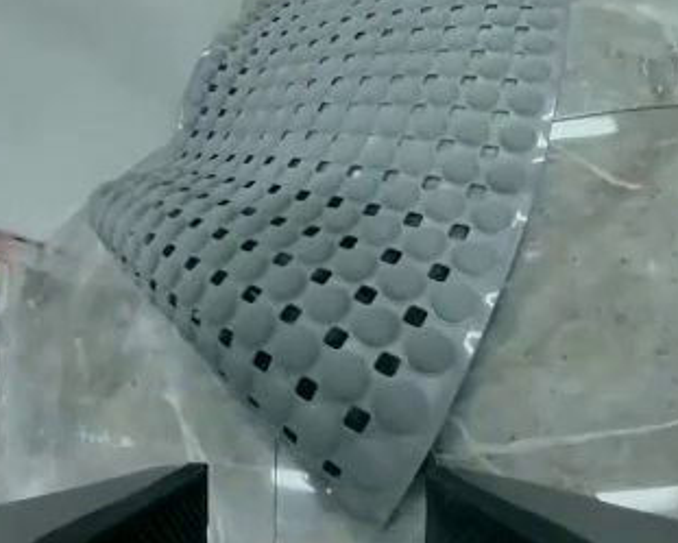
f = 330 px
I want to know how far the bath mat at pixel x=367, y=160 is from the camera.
Its depth is about 8.9 in.
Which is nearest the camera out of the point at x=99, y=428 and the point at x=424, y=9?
The point at x=424, y=9 is nearer the lens.
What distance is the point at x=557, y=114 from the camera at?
7.0 in.
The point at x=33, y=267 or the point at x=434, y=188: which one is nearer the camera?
The point at x=434, y=188 sits closer.
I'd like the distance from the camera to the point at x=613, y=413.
4.9 in or so.
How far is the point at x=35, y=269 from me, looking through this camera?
Estimated at 22.6 in.
